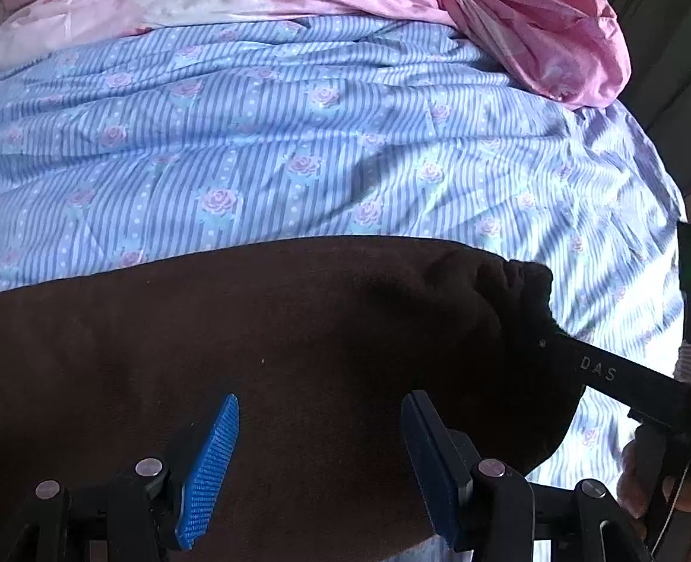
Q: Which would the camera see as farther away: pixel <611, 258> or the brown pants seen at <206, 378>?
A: Out of pixel <611, 258> and the brown pants seen at <206, 378>, the one further from the camera is pixel <611, 258>.
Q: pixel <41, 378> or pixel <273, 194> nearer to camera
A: Looking at pixel <41, 378> and pixel <273, 194>, what sits nearer the lens is pixel <41, 378>.
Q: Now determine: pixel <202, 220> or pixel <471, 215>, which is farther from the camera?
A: For pixel <202, 220> versus pixel <471, 215>, the deeper object is pixel <471, 215>.
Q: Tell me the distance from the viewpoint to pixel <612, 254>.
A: The camera is separated from pixel <612, 254> by 29.3 cm.
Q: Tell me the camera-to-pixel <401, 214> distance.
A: The distance between the lens and pixel <401, 214> is 25.3 cm.
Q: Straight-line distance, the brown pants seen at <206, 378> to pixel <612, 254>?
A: The straight-line distance between the brown pants seen at <206, 378> and pixel <612, 254> is 36.7 cm.
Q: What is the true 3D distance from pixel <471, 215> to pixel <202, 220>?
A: Between pixel <471, 215> and pixel <202, 220>, the distance is 19.5 cm.
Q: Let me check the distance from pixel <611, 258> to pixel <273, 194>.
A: Taking depth into account, pixel <611, 258> and pixel <273, 194> are 31.5 cm apart.
